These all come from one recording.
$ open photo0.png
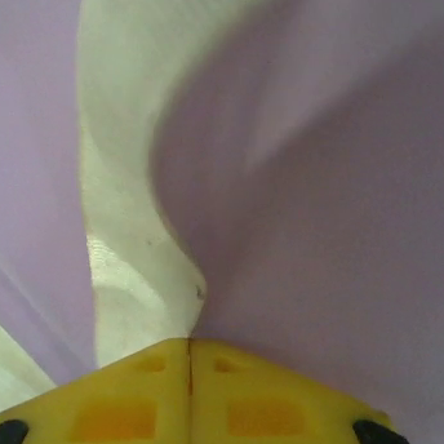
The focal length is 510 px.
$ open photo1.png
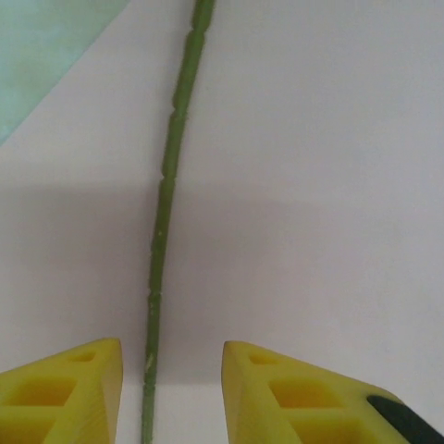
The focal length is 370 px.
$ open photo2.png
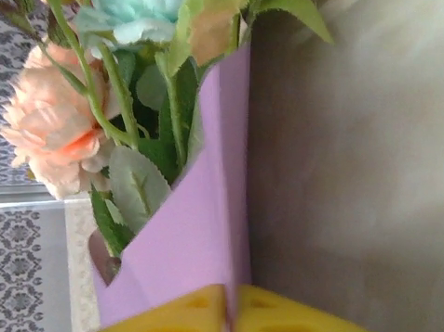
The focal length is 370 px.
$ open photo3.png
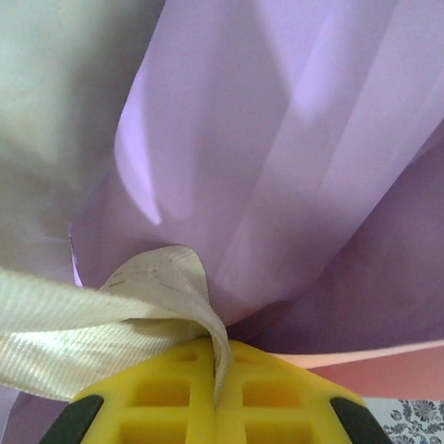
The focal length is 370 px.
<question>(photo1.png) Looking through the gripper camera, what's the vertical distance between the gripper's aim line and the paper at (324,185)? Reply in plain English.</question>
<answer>3.7 cm up relative to the gripper axis.</answer>
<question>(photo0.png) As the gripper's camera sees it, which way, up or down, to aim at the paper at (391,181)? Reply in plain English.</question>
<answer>Go up.</answer>
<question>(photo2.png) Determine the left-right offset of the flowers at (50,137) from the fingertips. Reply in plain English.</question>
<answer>Just about 8.4 cm to the left.</answer>
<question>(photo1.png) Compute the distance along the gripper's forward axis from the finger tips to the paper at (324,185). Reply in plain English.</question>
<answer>It's 2.8 cm.</answer>
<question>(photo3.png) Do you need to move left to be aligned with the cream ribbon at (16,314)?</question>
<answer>yes</answer>
